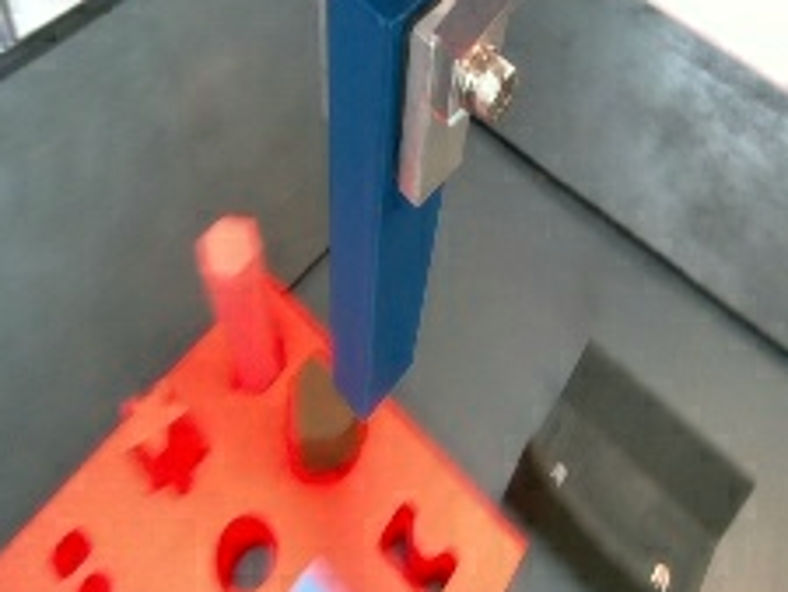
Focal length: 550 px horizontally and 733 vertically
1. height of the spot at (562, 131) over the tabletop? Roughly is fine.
33 millimetres
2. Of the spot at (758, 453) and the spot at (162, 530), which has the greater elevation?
the spot at (162, 530)
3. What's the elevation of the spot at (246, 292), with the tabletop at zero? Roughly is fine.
139 millimetres
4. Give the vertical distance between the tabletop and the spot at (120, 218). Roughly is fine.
96 millimetres
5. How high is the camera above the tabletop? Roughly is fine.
386 millimetres
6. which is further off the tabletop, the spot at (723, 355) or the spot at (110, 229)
the spot at (110, 229)
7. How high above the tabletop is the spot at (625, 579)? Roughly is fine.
43 millimetres
